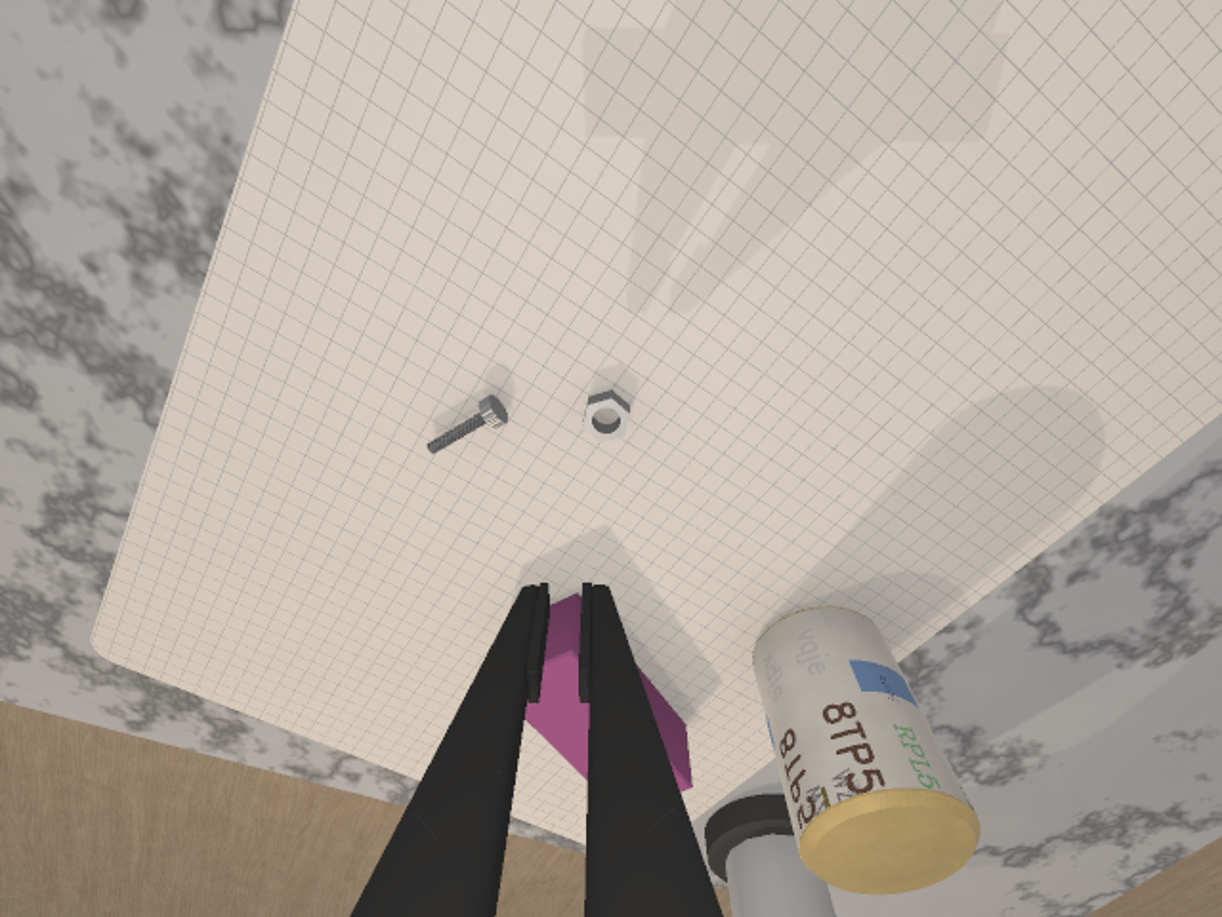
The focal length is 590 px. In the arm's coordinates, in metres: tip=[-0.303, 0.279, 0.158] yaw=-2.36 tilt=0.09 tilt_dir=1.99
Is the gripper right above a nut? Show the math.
Nut: at (611, 428)
Where the gripper would land: (588, 412)
Offset right in the picture ≈ 0.011 m
Offset up in the picture ≈ -0.009 m
Picture right, in the arm's axes = (cos(yaw), sin(yaw)) = (cos(-2.36), sin(-2.36)) = (-0.710, -0.704)
Picture up, in the arm's axes = (-sin(yaw), cos(yaw)) = (0.704, -0.710)
Move = offset right × picture right + offset up × picture up = 0.011 × (-0.710, -0.704) + (-0.009) × (0.704, -0.710) = (-0.014, -0.001) m
New position = tip + move = (-0.303, 0.279) + (-0.014, -0.001) = (-0.317, 0.278) m
Distance to move = √((-0.014)² + (-0.001)²) = 0.014 m
Lined up (within 0.02 m)? 0.014 < 0.02, so yes
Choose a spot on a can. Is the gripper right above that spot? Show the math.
Can: at (858, 757)
Where the gripper would land: (588, 412)
Offset right in the picture ≈ 0.114 m
Offset up in the picture ≈ -0.119 m
Picture right, in the arm's axes = (cos(yaw), sin(yaw)) = (cos(-2.36), sin(-2.36)) = (-0.710, -0.704)
Picture up, in the arm's axes = (-sin(yaw), cos(yaw)) = (0.704, -0.710)
Move = offset right × picture right + offset up × picture up = 0.114 × (-0.710, -0.704) + (-0.119) × (0.704, -0.710) = (-0.165, 0.004) m
New position = tip + move = (-0.303, 0.279) + (-0.165, 0.004) = (-0.468, 0.283) m
Distance to move = √((-0.165)² + 0.004²) = 0.165 m
Lined up (within 0.02 m)? 0.165 ≥ 0.02, so no
